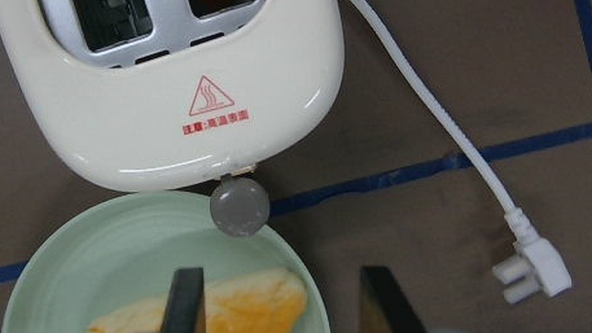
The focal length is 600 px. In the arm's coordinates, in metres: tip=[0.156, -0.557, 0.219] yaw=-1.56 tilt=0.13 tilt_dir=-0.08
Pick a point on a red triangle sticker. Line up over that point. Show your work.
Red triangle sticker: pixel (210, 99)
Spot straight below the gripper: (265, 238)
Offset right in the image ≈ -0.021 m
Offset up in the image ≈ 0.056 m
Image right, in the arm's axes = (cos(yaw), sin(yaw)) = (cos(-1.56), sin(-1.56)) = (0.011, -1.000)
Image up, in the arm's axes = (-sin(yaw), cos(yaw)) = (1.000, 0.011)
Move = offset right × image right + offset up × image up = -0.021 × (0.011, -1.000) + 0.056 × (1.000, 0.011) = (0.056, 0.022) m
New position = tip + move = (0.156, -0.557) + (0.056, 0.022) = (0.212, -0.535) m
Length of the move = √(0.056² + 0.022²) = 0.060 m
Lined up already (within 0.02 m)? 0.060 ≥ 0.02, so no
